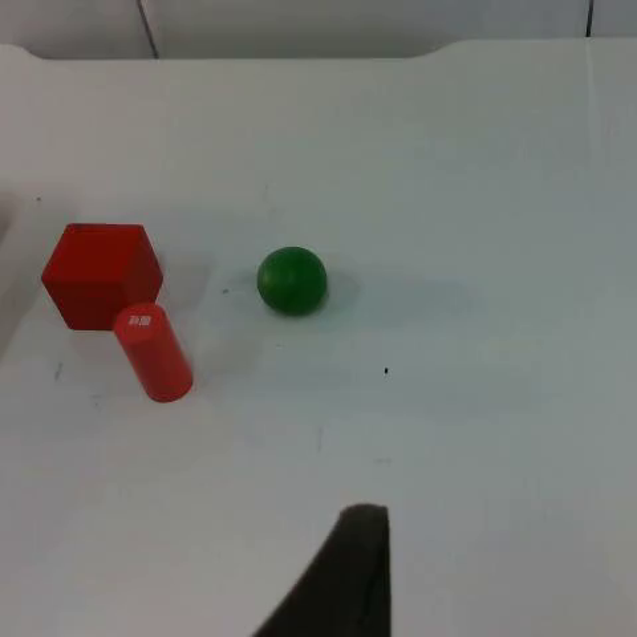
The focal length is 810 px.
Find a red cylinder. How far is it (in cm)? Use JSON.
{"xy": [142, 331], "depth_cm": 44.5}
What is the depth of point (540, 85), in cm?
68.8
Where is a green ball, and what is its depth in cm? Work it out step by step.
Pixel: (289, 275)
Edge pixels: (292, 247), (292, 315)
Size in pixels = 315 − 247 = 68 px
Physical size ≈ 4.3 cm
Distance = focal length × physical size / size in pixels = 810 × 4.3 / 68 = 51.2 cm
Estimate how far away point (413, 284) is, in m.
0.541
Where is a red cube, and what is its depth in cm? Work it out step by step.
Pixel: (101, 271)
Edge pixels: (43, 277), (161, 277)
Size in pixels = 161 − 43 = 118 px
Physical size ≈ 7.3 cm
Distance = focal length × physical size / size in pixels = 810 × 7.3 / 118 = 50.1 cm
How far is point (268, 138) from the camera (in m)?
0.654
